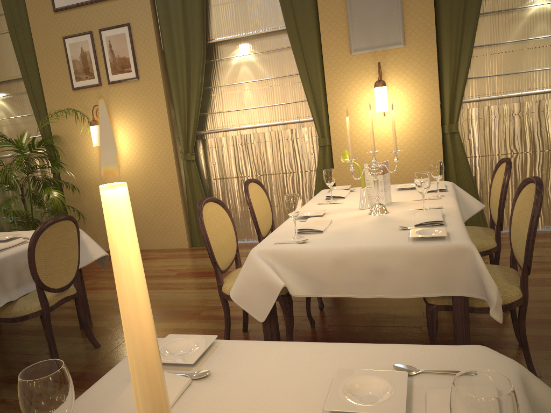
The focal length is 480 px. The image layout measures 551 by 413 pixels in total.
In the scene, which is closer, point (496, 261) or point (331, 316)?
point (496, 261)

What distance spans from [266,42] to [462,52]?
2.00 meters

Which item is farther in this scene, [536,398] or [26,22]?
[26,22]

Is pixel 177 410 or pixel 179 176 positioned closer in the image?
pixel 177 410

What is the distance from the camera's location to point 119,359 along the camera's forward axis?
3.02 metres

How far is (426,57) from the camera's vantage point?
178 inches

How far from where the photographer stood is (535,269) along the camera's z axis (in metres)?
3.68

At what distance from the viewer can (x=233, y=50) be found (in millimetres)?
5294

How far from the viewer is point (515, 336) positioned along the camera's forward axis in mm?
2710

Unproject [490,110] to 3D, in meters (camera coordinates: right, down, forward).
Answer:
(2.09, -0.93, 4.63)

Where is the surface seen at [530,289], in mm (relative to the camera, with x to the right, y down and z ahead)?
(1778, 576, 3329)

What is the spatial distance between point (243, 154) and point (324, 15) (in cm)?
172

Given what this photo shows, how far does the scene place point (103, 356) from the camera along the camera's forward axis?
122 inches

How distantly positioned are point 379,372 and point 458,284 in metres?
1.17

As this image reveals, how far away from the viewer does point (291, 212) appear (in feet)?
7.86

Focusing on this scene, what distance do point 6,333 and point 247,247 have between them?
2513mm

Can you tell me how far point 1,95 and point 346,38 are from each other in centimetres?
463

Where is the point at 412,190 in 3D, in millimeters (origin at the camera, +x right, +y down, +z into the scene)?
(980, -114, 3413)

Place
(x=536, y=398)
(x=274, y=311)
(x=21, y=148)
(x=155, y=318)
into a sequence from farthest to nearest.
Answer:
(x=21, y=148), (x=155, y=318), (x=274, y=311), (x=536, y=398)

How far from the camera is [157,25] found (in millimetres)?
5351

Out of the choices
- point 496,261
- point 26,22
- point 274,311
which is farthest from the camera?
point 26,22

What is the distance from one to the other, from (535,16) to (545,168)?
1410 mm

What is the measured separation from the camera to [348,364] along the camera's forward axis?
1.16m
